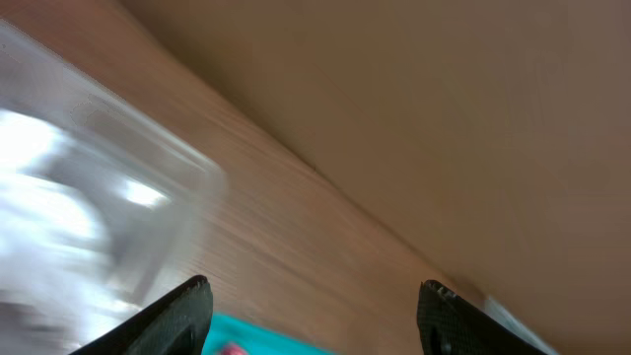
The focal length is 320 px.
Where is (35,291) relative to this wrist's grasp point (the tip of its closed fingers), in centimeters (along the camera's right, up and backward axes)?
(-20.0, -4.7, -13.1)

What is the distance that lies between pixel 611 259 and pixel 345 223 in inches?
17.29

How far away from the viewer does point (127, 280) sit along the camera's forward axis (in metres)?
0.307

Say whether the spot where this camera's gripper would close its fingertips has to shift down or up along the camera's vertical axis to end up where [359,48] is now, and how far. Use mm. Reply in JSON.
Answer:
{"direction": "up", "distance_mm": 166}

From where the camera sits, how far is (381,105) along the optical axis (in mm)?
379

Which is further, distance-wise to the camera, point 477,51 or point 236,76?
point 236,76

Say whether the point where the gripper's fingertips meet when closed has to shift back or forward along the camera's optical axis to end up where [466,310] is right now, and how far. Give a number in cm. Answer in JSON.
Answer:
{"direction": "back", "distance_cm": 2.3}

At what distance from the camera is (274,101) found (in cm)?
42.1

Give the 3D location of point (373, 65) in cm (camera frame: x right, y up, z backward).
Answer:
(5.9, 11.9, -33.8)

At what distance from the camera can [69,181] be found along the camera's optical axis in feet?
0.976

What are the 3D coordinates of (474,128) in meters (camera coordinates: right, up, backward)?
(0.185, 0.059, -0.373)

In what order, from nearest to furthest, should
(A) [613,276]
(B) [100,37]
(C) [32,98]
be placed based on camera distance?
1. (C) [32,98]
2. (B) [100,37]
3. (A) [613,276]

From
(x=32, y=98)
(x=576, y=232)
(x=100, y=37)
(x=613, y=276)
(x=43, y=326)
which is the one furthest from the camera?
(x=613, y=276)

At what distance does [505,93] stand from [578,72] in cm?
5.9

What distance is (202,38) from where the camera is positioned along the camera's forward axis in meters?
0.368

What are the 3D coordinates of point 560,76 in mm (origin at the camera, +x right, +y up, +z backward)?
(228, 96, -296)

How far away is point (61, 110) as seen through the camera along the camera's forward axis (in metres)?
0.297

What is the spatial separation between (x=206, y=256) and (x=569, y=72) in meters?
0.415

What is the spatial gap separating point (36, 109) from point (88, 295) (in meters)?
0.180

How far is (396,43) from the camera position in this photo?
1.020ft

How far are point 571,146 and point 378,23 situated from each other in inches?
10.31

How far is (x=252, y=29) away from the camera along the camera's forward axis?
34.0 centimetres

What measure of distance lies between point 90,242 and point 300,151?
0.997 feet

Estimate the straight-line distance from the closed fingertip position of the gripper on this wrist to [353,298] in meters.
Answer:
0.457

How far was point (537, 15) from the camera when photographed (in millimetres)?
260

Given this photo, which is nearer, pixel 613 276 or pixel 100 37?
pixel 100 37

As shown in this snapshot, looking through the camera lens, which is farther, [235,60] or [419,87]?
[235,60]
